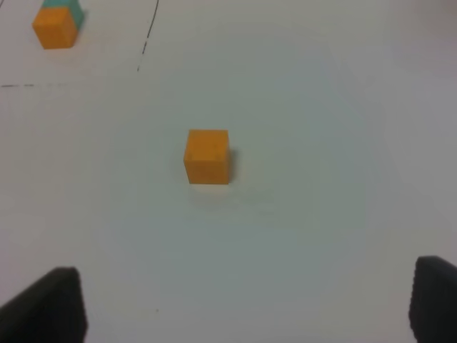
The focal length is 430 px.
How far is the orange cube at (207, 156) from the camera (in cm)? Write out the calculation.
Real size: about 5.5 cm
Edges: (207, 129), (207, 184)
Size in pixels = 184 - 129 = 55 px
Distance from the camera = focal length * real size / size in pixels = 430 * 5.5 / 55 = 43.0 cm
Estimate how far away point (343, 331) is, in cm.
33.9
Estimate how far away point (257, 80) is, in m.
0.54
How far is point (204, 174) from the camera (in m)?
0.43
